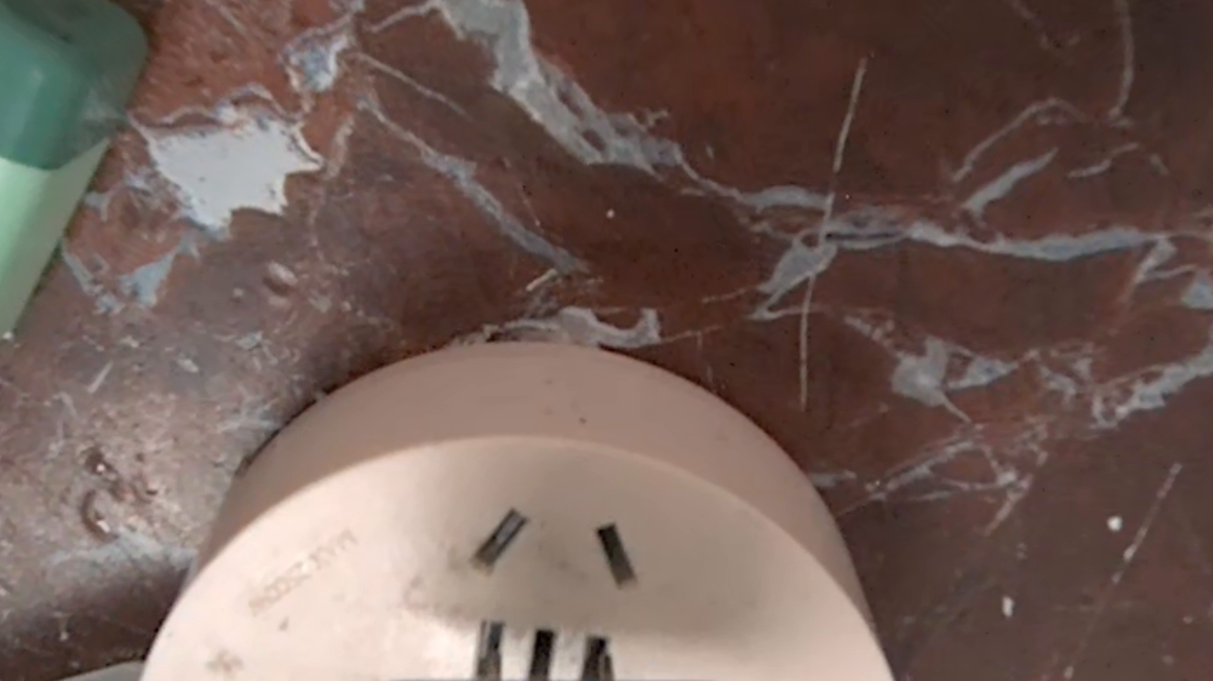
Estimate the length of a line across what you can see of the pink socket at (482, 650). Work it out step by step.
Physical size ≈ 8.9 cm
Edge pixels: (144, 669), (876, 629)
Size in the image = √((876 − 144)² + (669 − 629)²) = 733 px
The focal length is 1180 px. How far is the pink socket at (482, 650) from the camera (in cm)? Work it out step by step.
Distance from the camera = focal length × physical size ÷ size in the image = 1180 × 8.9 ÷ 733 = 14.3 cm
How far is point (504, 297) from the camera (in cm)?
15.9
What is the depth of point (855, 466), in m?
0.166
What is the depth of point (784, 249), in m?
0.156
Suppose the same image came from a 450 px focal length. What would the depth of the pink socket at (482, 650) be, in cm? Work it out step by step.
Distance from the camera = focal length × physical size ÷ size in the image = 450 × 8.9 ÷ 733 = 5.5 cm
